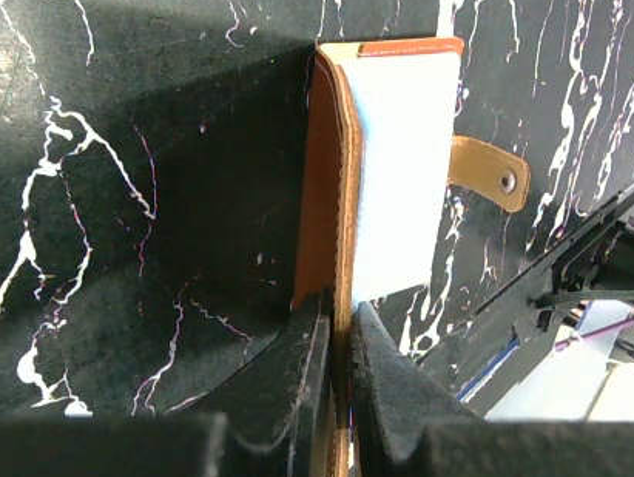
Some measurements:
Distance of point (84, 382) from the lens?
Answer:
Around 165 mm
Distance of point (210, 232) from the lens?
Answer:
Around 178 mm
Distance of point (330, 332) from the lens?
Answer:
Around 123 mm
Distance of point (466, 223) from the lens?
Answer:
Around 304 mm
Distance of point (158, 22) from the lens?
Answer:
Around 140 mm
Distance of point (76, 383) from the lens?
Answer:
Around 163 mm
